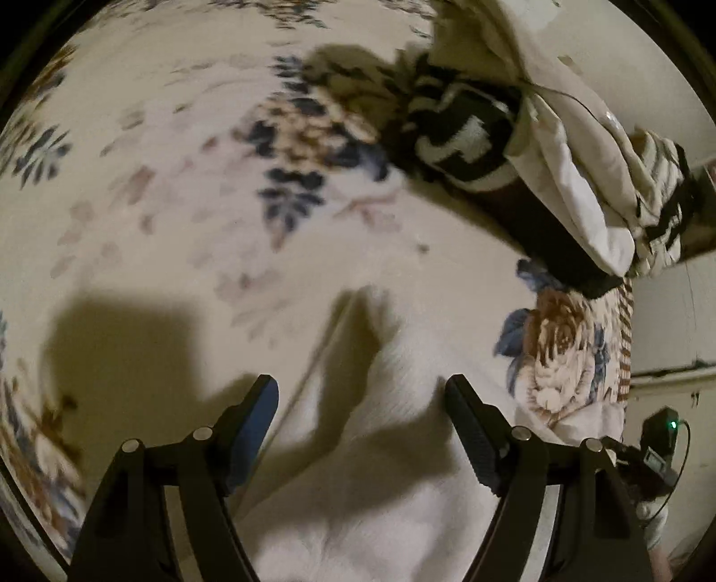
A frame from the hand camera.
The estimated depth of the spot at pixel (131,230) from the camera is 10.3 cm.
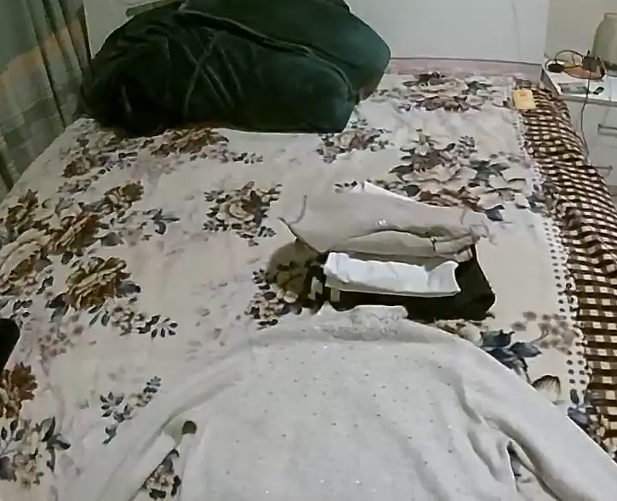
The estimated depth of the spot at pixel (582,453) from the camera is 48.2 cm.
